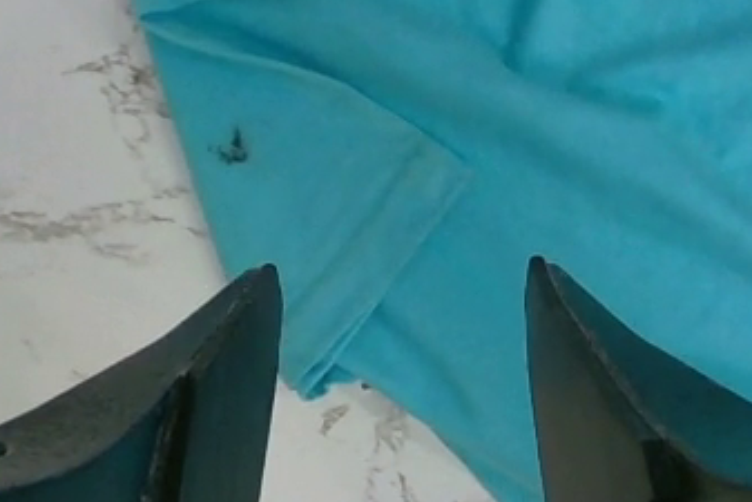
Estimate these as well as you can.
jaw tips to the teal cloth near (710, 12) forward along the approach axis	5.6 in.
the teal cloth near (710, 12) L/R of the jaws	Right.
